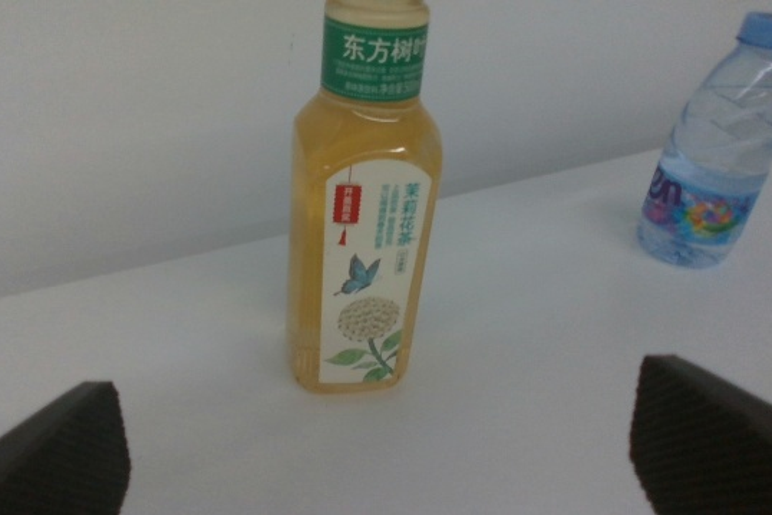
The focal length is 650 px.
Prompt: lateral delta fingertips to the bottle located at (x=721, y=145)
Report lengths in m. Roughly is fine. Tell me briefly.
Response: 0.23 metres to the right, roughly.

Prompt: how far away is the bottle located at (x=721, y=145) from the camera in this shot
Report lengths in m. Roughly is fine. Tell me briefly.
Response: 0.42 metres or so.

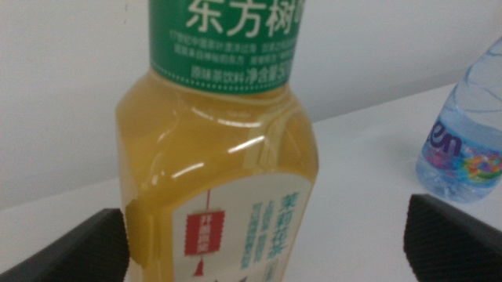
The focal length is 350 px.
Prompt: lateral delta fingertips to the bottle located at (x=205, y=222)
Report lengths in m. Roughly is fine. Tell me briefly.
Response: 0.02 metres to the left, roughly.

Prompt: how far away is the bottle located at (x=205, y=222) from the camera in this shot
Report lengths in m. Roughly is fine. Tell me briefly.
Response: 0.12 metres or so.

